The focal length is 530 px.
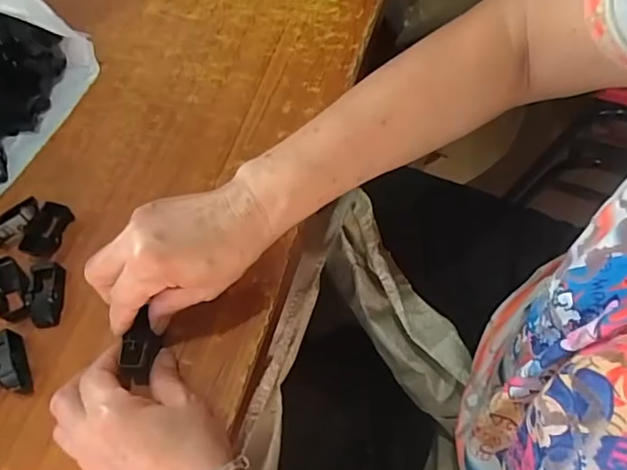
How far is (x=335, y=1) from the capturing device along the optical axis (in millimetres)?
562

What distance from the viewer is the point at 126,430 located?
31.6 cm

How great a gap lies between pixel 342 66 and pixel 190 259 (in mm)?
286

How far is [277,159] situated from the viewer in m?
0.354

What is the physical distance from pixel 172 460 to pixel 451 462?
34.1 centimetres

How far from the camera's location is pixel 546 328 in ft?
1.069

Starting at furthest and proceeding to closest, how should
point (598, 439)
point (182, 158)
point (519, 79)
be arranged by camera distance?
point (182, 158) > point (519, 79) > point (598, 439)

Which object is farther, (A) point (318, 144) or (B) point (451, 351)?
(B) point (451, 351)

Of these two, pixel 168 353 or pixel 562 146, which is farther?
pixel 562 146

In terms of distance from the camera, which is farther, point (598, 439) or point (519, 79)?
point (519, 79)

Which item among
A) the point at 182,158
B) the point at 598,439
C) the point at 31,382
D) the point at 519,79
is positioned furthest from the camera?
the point at 182,158

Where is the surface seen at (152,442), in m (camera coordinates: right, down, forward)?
(-0.096, 0.124, 0.314)

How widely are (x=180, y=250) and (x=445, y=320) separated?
332 mm

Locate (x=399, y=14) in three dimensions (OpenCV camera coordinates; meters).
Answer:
(0.115, -0.297, 0.712)

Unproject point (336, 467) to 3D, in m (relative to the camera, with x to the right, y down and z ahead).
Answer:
(0.033, 0.340, 0.772)

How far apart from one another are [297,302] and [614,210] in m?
0.293

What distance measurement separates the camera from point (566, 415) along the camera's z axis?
0.265m

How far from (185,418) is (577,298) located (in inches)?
9.51

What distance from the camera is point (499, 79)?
13.88 inches

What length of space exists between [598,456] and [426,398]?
34.8cm

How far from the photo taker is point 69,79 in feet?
1.789

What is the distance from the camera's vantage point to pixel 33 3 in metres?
0.473

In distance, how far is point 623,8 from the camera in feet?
0.890
